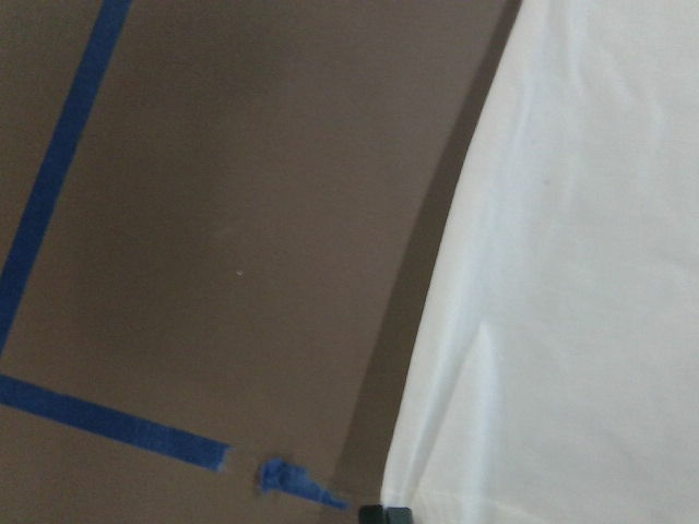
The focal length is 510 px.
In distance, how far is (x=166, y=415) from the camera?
18.9cm

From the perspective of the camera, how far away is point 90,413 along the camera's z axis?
0.189 m

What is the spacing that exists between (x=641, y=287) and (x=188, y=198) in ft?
0.596

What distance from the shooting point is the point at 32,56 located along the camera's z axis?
0.196 meters

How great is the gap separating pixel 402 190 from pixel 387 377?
0.072 metres

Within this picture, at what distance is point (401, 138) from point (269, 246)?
66 mm

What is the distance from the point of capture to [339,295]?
194 mm

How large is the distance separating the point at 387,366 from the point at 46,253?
136 mm

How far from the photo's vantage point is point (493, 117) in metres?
0.201

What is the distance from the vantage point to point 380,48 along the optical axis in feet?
0.651

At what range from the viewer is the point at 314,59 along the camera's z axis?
19.9 centimetres

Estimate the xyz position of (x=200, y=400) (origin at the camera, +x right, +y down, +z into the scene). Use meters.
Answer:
(-0.056, 0.050, 0.190)

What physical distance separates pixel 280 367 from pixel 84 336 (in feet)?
0.243

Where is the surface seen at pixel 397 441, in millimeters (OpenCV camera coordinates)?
(18, 67, 193)

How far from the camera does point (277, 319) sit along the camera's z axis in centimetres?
19.3

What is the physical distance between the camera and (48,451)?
188 millimetres

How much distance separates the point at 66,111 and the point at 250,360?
12.0 centimetres

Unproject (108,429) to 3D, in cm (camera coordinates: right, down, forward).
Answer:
(-9.0, 6.1, 18.9)
